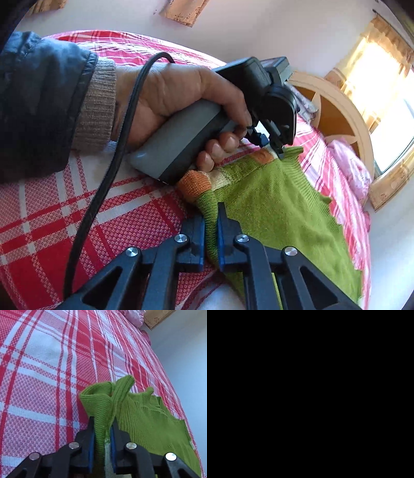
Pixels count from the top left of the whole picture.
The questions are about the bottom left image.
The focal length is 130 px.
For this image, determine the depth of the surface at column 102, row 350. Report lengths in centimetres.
Approximately 23.2 centimetres.

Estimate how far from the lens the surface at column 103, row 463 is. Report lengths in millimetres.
Approximately 90 millimetres.

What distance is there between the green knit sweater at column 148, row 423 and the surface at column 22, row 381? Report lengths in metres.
Approximately 0.180 metres.

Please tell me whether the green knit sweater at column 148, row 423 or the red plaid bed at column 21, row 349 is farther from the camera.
The green knit sweater.

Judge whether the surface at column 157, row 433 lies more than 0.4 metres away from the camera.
No.

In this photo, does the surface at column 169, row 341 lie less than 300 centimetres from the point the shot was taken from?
Yes.

